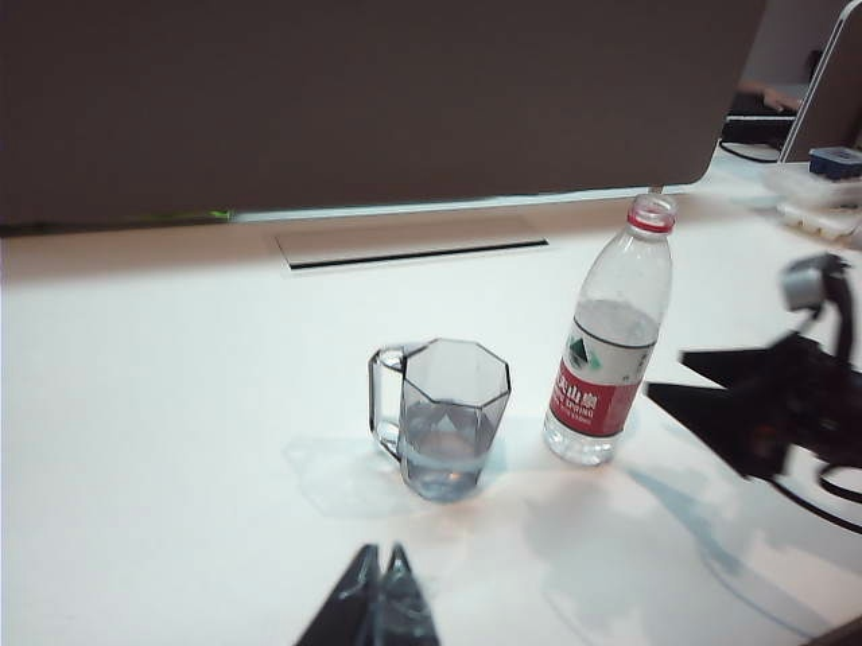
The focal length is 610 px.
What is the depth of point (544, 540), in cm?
45.4
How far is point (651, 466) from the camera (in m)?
0.532
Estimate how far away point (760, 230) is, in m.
1.045
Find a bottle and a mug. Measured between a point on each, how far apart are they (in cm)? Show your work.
Bottle: at (624, 295), depth ≈ 44.7 cm
Mug: at (455, 384), depth ≈ 47.7 cm
Offset across the image ≈ 14.0 cm
Depth offset = 47.7 - 44.7 = 3.0 cm
Distance = √(offset across the image² + depth offset²) = √(14.0² + 3.0²) = 14.3 cm
